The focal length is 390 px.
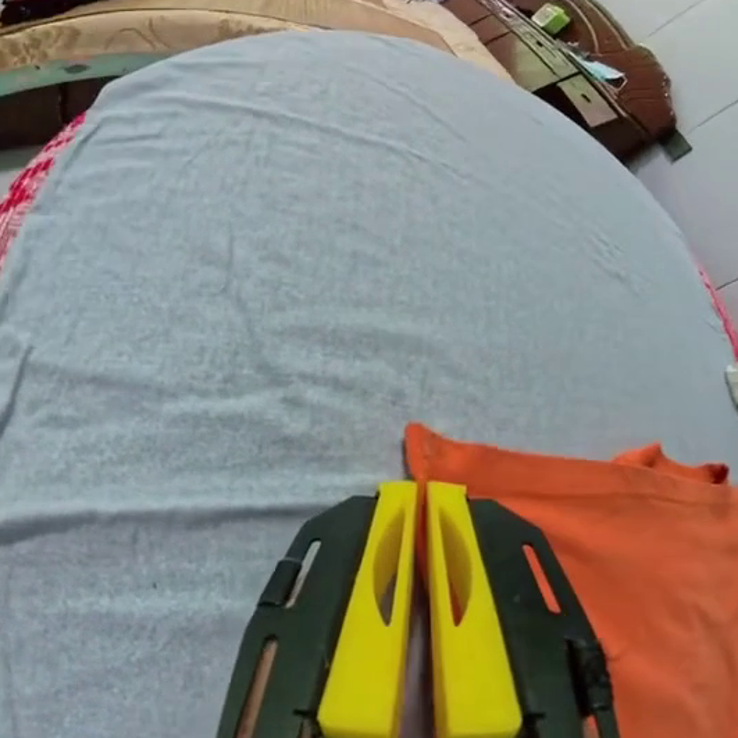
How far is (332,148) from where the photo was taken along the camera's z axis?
1.136ft

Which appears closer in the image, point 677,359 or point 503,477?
point 503,477

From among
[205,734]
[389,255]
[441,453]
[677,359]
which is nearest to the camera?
[205,734]

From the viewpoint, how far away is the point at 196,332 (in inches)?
8.35

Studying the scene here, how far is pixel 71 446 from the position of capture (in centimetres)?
15.7

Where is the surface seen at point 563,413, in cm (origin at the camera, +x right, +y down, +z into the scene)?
(16.5, 3.1, 30.9)

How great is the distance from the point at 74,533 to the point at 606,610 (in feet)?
1.167

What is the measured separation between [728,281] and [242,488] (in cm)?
165.4

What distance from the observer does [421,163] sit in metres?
0.395

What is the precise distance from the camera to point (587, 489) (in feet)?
0.882

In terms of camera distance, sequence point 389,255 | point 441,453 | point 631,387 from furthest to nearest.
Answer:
point 631,387 > point 389,255 > point 441,453

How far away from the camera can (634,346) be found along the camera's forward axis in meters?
0.436

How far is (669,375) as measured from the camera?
0.465 meters

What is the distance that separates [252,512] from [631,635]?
32.1 cm

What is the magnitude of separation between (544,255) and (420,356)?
0.823 feet

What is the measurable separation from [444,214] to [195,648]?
37.9 cm

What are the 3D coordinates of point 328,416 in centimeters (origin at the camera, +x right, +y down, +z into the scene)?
(-2.3, 2.6, 21.9)

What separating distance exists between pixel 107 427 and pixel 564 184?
68.1 centimetres

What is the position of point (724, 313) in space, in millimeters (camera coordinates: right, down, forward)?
(1064, -267, 921)

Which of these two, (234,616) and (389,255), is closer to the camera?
(234,616)

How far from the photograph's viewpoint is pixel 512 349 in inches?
12.37

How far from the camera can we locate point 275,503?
18.4cm

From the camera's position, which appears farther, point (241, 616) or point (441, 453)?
point (441, 453)
